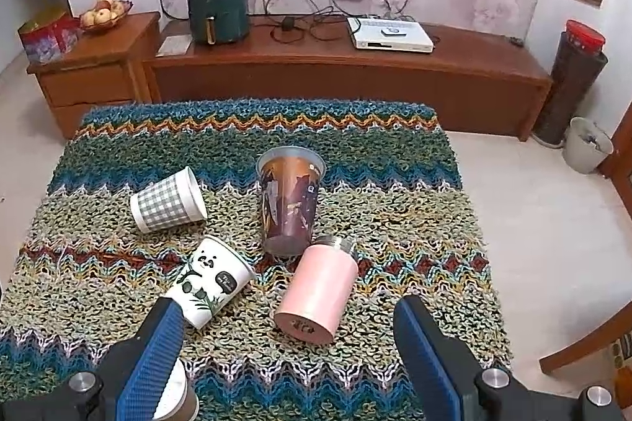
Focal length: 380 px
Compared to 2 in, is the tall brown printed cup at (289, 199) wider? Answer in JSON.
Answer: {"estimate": true}
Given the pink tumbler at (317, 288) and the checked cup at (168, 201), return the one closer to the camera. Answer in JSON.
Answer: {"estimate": "pink tumbler"}
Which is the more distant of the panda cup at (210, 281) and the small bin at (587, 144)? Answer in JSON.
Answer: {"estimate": "small bin"}
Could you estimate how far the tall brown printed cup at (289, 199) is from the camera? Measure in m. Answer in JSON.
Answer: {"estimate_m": 0.438}
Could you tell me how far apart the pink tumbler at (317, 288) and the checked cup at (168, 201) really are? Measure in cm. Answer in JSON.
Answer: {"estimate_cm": 20.8}
